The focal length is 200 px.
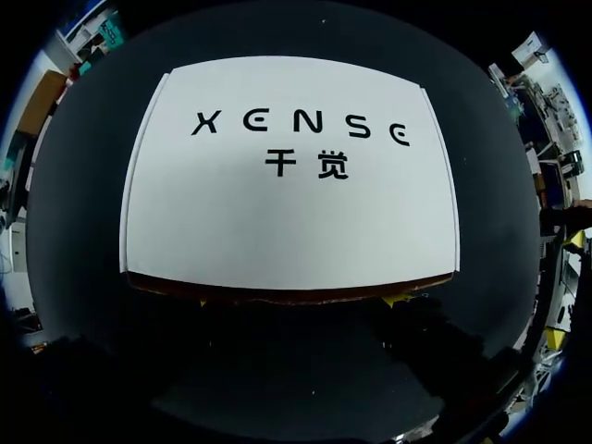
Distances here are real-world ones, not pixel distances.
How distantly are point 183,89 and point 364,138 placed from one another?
110 millimetres

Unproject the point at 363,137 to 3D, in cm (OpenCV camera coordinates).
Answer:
(3.3, -3.9, 8.7)

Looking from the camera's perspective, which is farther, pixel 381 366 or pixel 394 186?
pixel 381 366

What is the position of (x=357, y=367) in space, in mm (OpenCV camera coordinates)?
(46, 115, 111)

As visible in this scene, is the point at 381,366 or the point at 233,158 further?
the point at 381,366

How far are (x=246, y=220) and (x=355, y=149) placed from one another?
0.194 feet

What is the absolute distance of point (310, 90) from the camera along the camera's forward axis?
0.089 meters

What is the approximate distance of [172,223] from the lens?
0.076 metres

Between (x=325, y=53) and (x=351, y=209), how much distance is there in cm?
18.1

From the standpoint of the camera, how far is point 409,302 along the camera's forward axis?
0.225 ft

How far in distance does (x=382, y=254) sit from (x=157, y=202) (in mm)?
107

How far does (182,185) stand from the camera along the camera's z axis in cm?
7.8

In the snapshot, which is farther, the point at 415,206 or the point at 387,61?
the point at 387,61

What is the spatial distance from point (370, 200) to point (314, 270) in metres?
0.039

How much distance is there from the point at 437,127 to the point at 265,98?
0.109 m

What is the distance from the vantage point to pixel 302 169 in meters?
0.083

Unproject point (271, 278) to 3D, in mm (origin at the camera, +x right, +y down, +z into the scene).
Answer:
(-11, 25, 76)

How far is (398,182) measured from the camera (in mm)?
85

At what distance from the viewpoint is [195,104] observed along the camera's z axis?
84 mm

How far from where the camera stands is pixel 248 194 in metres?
0.080

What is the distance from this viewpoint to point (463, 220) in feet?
0.444

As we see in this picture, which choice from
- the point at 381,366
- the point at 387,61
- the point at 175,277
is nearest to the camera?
the point at 175,277

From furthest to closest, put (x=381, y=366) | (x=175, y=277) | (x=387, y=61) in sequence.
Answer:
(x=387, y=61) > (x=381, y=366) > (x=175, y=277)
